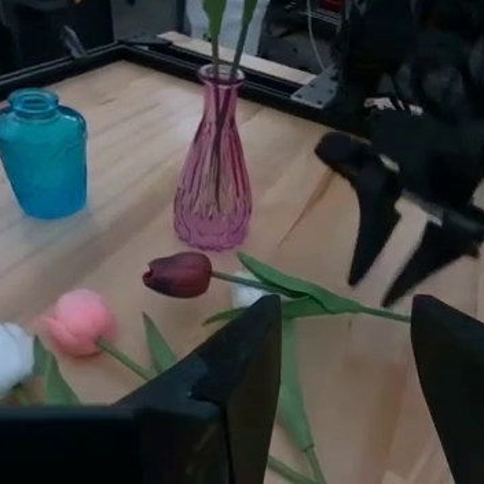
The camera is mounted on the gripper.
<question>If the image's left-right axis were kept as is, which side of the white tulip seen at <8, 360> would the pink tulip seen at <81, 323> be on: left or right?</question>
<answer>right</answer>
<question>Looking at a transparency of this image from its reverse side, is the white tulip seen at <8, 360> to the right or left?</question>
<answer>right</answer>
